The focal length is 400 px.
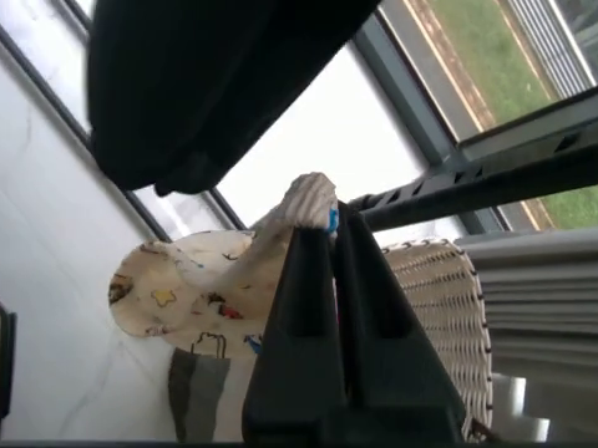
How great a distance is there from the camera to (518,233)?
108.9 cm

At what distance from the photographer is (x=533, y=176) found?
26.0cm

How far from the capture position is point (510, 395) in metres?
1.252

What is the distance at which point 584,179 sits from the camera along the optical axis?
0.787ft

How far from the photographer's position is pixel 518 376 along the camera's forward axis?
3.819 feet

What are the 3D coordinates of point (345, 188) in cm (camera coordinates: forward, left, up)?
(108.6, -12.5, 9.5)

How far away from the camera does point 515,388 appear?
1.261m

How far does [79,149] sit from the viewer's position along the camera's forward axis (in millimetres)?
775

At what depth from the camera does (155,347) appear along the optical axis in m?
0.792

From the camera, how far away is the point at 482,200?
300 mm
